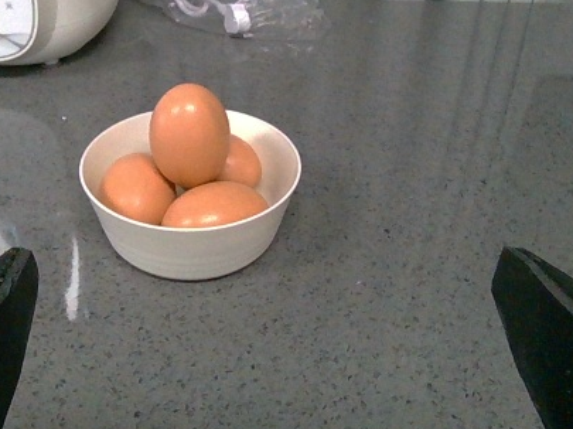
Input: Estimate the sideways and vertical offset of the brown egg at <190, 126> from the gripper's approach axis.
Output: 0.7 inches to the left / 2.6 inches down
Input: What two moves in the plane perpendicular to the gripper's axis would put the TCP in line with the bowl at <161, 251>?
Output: 1.2 inches to the left / 4.4 inches down
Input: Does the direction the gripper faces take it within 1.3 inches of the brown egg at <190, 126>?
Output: No
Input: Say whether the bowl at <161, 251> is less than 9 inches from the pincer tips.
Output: Yes
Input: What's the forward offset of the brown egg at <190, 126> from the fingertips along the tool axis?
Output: Approximately 6.7 inches
